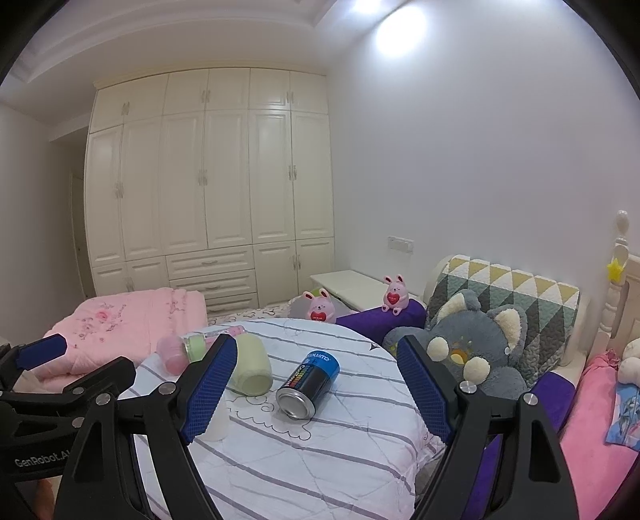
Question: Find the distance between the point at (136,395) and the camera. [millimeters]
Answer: 330 mm

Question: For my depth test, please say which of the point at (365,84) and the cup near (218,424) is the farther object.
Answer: The point at (365,84)

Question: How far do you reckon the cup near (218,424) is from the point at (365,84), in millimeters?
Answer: 2141 mm

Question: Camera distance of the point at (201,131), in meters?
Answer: 1.699 m

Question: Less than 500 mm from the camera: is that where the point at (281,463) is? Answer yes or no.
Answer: Yes

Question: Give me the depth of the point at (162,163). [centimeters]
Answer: 163.8 cm

